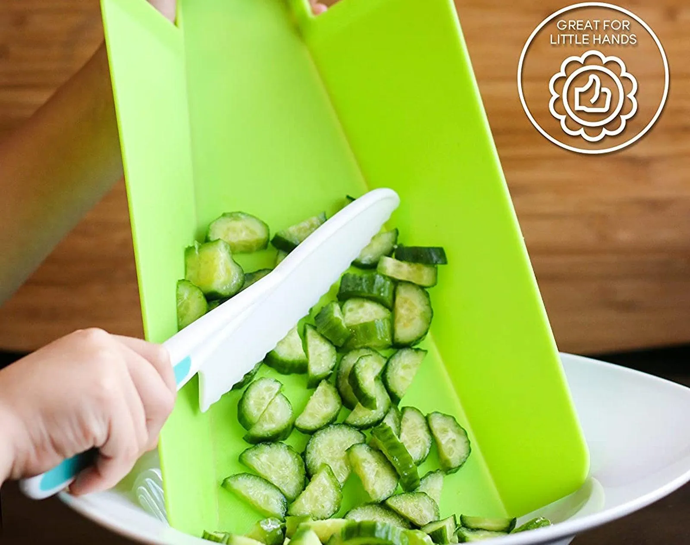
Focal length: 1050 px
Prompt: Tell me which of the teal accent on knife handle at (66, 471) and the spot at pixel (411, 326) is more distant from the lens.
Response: The spot at pixel (411, 326).

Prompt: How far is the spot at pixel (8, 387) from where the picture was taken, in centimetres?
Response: 56.0 cm.

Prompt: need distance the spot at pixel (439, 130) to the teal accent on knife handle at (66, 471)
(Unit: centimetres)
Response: 38.7 cm.

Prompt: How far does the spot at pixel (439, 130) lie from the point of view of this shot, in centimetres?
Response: 80.7 cm.

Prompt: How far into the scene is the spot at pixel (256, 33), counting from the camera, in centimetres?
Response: 85.7 cm.

